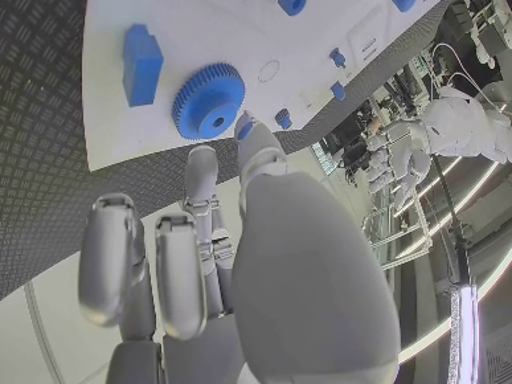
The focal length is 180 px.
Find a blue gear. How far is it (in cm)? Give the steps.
Pixel: (213, 97)
Opposite edges: (180, 132), (239, 73)
Span in the image = sqrt((239 - 180)**2 + (132 - 73)**2) = 83 px
Actual span ~ 5.3 cm
Depth = focal length * actual span / span in the image = 180 * 5.3 / 83 = 11.5 cm
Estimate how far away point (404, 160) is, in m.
0.250
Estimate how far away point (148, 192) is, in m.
0.203
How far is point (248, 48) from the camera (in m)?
0.107
